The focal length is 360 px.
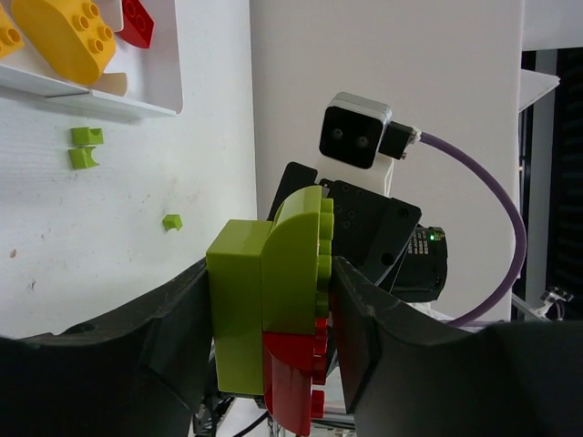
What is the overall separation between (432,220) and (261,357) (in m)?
0.706

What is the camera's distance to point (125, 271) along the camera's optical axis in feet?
1.134

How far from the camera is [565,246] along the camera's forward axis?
3.131 meters

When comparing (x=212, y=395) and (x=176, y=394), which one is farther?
(x=212, y=395)

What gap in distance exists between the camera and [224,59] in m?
0.600

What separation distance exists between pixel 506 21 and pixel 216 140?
2.009 feet

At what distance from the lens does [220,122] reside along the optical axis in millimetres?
585

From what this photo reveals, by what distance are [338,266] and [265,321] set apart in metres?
0.034

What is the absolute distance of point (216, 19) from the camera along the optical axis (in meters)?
0.566

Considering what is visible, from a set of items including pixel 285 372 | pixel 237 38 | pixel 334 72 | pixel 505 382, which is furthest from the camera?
pixel 334 72

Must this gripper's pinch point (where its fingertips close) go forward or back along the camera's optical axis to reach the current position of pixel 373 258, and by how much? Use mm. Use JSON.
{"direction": "forward", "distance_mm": 65}

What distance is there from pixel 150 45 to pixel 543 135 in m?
3.626

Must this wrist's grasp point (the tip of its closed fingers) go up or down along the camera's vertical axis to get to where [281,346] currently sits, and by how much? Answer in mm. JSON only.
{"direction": "down", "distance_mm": 28}

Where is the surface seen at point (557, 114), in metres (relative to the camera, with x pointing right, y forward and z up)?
(2.252, 2.997, 0.931)

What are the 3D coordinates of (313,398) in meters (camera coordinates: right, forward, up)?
(0.008, 0.134, -0.066)

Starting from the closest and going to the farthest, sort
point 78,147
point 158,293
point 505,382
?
point 505,382, point 158,293, point 78,147

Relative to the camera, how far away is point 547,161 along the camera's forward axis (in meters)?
3.103

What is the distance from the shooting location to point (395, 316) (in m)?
0.083

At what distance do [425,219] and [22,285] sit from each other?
2.333 ft

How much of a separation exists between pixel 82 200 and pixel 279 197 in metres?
0.175

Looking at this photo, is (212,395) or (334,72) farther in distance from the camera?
(334,72)

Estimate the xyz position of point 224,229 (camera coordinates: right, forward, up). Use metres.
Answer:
(-0.027, 0.139, -0.002)

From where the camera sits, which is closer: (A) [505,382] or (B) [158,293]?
(A) [505,382]

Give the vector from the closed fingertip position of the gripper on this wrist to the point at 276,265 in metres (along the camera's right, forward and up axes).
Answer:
(0.000, -0.028, 0.002)

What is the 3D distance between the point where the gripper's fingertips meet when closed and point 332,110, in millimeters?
134

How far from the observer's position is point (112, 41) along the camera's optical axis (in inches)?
10.45

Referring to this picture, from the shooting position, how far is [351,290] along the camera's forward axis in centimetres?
10.2
